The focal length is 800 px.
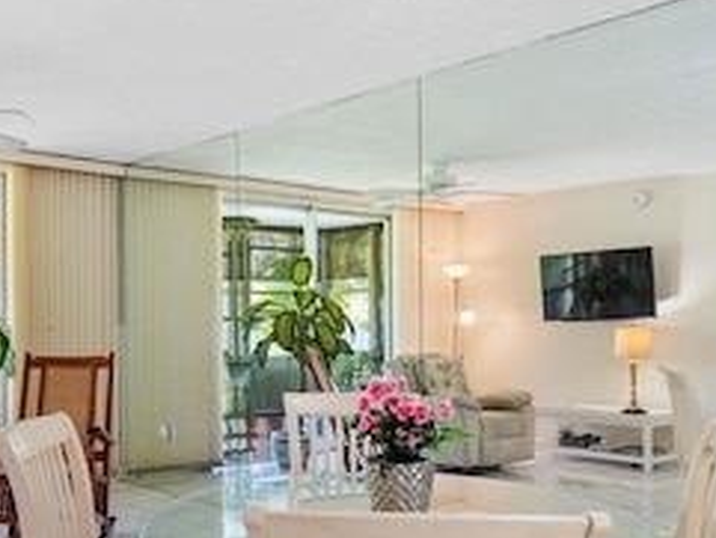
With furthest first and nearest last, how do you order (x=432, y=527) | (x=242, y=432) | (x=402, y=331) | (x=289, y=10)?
(x=242, y=432), (x=402, y=331), (x=289, y=10), (x=432, y=527)

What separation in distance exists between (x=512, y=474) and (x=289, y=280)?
2157 mm

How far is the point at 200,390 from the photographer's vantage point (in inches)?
229

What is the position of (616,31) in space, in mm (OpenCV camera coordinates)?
(1015, -954, 3676)

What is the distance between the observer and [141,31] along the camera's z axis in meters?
3.39

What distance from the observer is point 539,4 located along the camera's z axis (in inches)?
134

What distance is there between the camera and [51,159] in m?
5.62

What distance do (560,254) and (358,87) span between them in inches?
53.7

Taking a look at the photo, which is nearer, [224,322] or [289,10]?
[289,10]

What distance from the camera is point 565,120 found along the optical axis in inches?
170

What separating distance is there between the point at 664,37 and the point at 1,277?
4.32m

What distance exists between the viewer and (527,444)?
4.02m

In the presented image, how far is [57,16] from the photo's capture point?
10.3 ft

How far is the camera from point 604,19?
361cm

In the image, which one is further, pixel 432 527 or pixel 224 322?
pixel 224 322

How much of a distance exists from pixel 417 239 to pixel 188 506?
8.21 ft

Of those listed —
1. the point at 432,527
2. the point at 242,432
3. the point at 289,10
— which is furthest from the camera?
the point at 242,432

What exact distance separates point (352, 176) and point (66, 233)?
224cm

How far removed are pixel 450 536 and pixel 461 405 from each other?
280 centimetres

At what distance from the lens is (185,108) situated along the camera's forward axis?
464 cm

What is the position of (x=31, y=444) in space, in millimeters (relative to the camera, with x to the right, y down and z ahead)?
(-780, 416, 1772)

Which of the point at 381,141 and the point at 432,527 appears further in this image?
the point at 381,141

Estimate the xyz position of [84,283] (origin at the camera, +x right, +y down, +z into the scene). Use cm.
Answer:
(-209, 12, 583)
